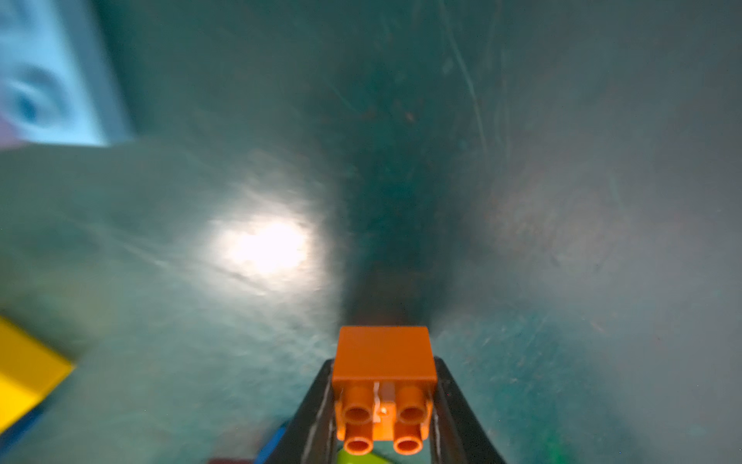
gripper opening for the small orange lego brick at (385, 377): 1.2 inches.
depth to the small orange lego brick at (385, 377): 3.1 inches.
